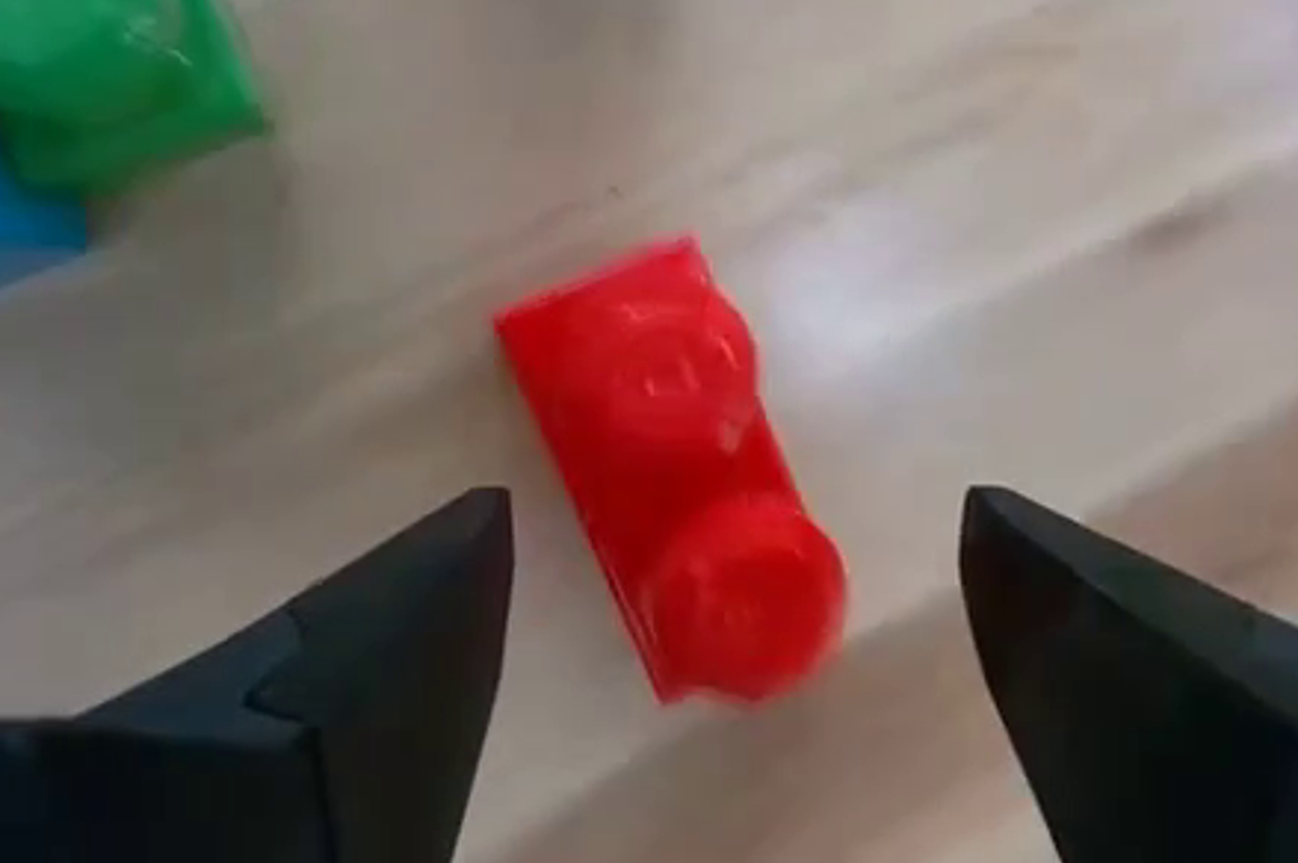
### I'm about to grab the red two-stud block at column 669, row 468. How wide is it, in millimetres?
I'd put it at 28 millimetres.

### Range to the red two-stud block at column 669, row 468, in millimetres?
Roughly 121 millimetres.

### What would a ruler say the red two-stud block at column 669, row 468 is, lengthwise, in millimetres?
59 millimetres end to end.

